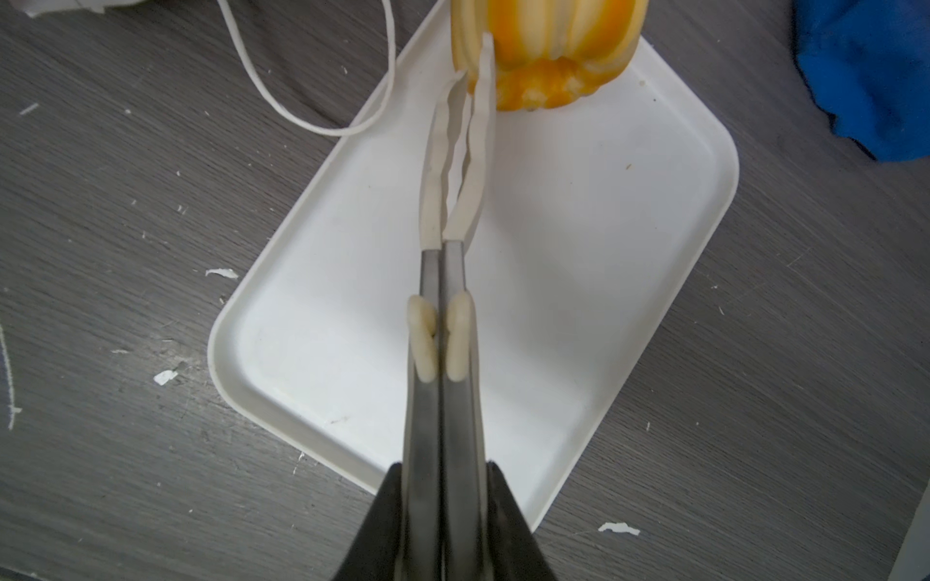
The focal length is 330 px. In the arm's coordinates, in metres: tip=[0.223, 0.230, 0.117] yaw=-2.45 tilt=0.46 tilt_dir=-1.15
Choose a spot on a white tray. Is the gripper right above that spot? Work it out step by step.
White tray: pixel (615, 176)
Spot straight below the gripper: (440, 480)
Error right in the image ≈ 0.133 m
Error up in the image ≈ 0.121 m
Image right, in the arm's axes = (cos(yaw), sin(yaw)) = (cos(-2.45), sin(-2.45)) = (-0.770, -0.638)
Image up, in the arm's axes = (-sin(yaw), cos(yaw)) = (0.638, -0.770)
Move = error right × image right + error up × image up = 0.133 × (-0.770, -0.638) + 0.121 × (0.638, -0.770) = (-0.025, -0.178) m
Goal = tip + move = (0.223, 0.230) + (-0.025, -0.178) = (0.198, 0.052) m
Length of the move = √((-0.025)² + (-0.178)²) = 0.180 m
Lined up (within 0.02 m)? 0.180 ≥ 0.02, so no
